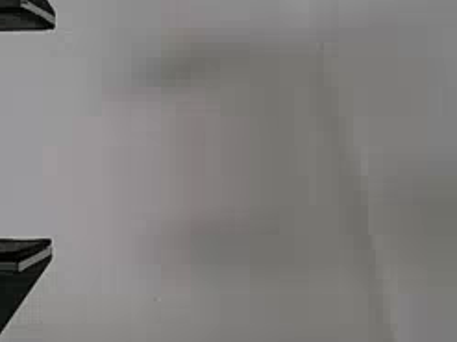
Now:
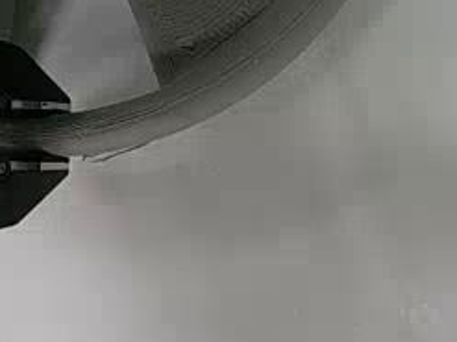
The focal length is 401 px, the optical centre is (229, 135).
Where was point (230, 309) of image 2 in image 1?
[178, 35]
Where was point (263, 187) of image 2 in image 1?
out of view
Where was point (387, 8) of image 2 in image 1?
out of view
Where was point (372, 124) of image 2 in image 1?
out of view
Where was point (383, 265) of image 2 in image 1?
[311, 12]
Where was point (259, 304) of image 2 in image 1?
[203, 33]
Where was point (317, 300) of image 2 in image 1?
[251, 35]
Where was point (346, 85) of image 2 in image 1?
out of view
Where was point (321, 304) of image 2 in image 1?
[254, 39]
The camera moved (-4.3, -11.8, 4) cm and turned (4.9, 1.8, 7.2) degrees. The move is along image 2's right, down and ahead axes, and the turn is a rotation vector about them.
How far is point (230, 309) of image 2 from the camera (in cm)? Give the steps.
Same point in image 1: (178, 35)
Lens distortion: small
Corrected for the turn = (178, 35) rotated by (-4.9, -1.8, -7.2) degrees = (156, 78)
Disparity in y = 78 − 309 = -231 px
Pixels from centre = 78 − 135 = -57 px
Depth = (focal length × move down − pixels from centre × move ahead) / disparity = (401 × (-11.8) − (-57) × 4) / (-231) = (-4731.8 − (-228)) / (-231) = -4503.8 / (-231) = 19.5 cm
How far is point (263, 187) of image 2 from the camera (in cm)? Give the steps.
Same point in image 1: out of view, so can't triangulate
Depth ≈ 19.5 cm
